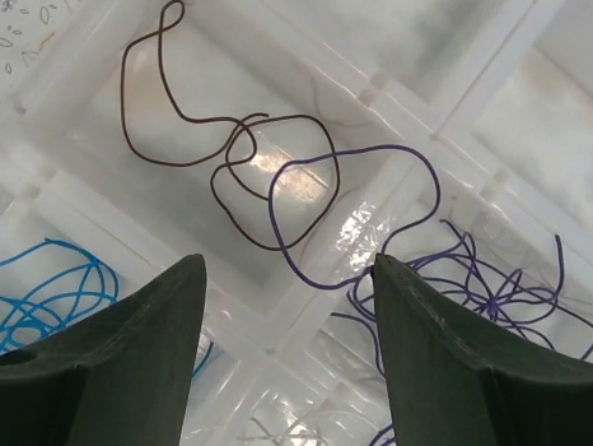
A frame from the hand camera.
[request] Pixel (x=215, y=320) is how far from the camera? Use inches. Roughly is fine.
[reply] 9 inches
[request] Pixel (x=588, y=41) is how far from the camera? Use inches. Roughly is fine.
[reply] 10 inches
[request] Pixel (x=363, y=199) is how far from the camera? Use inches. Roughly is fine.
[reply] 9 inches
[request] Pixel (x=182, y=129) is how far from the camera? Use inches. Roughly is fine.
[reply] 11 inches
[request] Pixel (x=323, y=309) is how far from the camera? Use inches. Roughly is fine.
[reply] 9 inches
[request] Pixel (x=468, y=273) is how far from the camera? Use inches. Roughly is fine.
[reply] 12 inches
